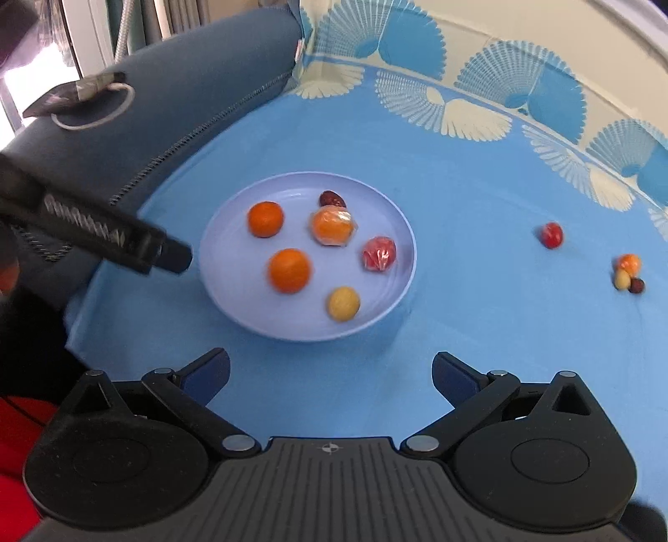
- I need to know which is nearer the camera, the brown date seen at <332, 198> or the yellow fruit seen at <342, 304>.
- Pretty sure it's the yellow fruit.
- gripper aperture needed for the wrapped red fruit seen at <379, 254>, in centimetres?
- Maybe 3.0 centimetres.
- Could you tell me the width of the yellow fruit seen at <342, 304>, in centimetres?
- 2.6 centimetres
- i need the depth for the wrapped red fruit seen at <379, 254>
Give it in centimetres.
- About 27.1 centimetres.
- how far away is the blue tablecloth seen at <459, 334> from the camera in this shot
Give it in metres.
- I'd estimate 0.251 metres.
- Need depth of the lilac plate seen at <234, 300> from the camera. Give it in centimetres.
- That's 25.7 centimetres.
